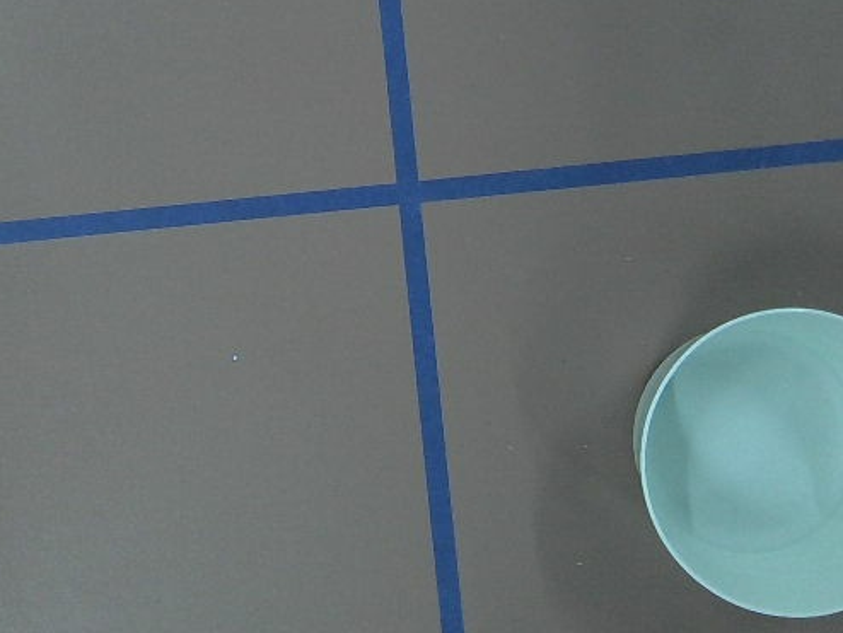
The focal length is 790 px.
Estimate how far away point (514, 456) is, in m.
0.36
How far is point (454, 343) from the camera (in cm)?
35.9
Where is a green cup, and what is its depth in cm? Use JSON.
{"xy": [770, 417], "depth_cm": 35.3}
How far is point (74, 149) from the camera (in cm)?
36.6
